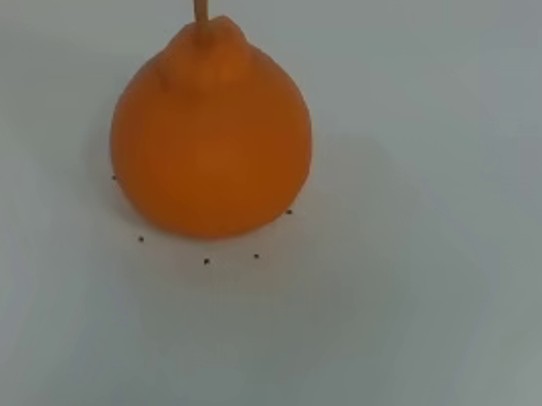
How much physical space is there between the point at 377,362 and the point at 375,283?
0.129ft

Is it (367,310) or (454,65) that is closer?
(367,310)

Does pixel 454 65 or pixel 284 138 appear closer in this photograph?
pixel 284 138

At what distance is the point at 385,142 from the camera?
21.58 inches

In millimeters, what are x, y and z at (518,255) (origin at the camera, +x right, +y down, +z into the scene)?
(102, 22, 508)

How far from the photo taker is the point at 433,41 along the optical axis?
23.64 inches

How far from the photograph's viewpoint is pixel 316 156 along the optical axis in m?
0.539

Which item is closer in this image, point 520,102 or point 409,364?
point 409,364

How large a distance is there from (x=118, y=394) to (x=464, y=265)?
152 millimetres

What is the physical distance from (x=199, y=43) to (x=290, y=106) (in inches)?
1.85

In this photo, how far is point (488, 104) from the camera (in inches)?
22.52

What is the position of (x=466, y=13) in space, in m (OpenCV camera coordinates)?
(0.096, -0.094, 0.618)

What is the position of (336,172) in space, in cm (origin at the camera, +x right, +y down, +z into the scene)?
(2.8, -1.3, 53.3)

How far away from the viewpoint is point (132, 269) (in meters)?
0.486

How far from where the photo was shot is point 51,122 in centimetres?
54.0

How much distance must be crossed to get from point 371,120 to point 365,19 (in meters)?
0.073

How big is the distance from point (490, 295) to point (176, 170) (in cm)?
13.5

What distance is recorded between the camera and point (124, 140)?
475mm

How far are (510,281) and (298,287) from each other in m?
0.086

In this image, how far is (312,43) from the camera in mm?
592

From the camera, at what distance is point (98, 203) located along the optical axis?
1.669ft
